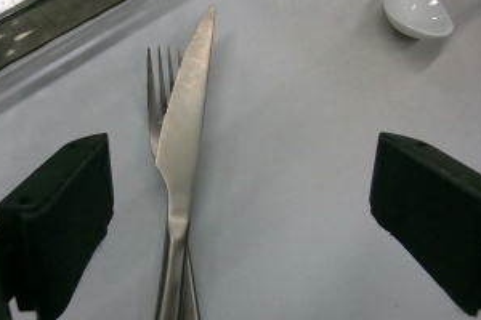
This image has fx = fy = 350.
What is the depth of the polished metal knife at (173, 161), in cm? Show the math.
Real size ≈ 1.9 cm
Edge pixels: (155, 159), (195, 164)
Apparent size = √((195 − 155)² + (164 − 159)²) = 40 px
Depth = focal length × real size ÷ apparent size = 350 × 1.9 ÷ 40 = 16.6 cm
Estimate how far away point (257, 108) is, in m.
0.202
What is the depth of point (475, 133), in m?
0.204
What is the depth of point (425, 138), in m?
0.201
